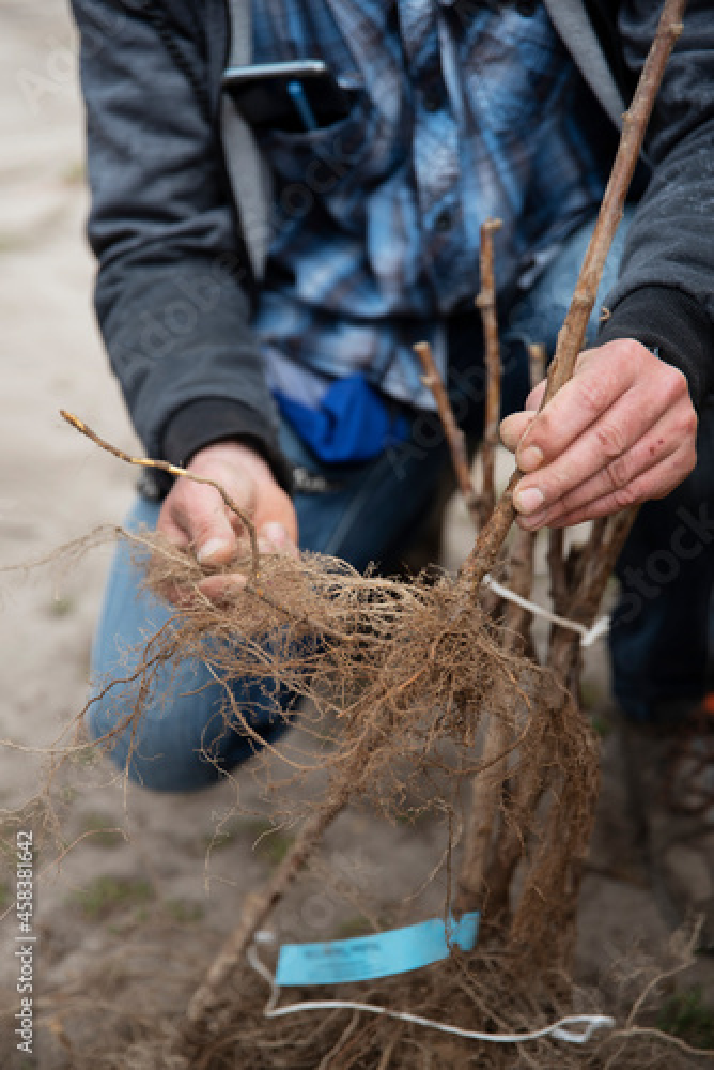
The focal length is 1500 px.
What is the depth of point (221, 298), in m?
1.07
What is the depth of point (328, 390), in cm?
110.5
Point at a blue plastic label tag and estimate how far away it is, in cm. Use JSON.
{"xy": [375, 953], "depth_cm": 86.9}
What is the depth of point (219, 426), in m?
0.96
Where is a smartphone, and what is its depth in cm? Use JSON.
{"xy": [287, 95], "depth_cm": 102.0}
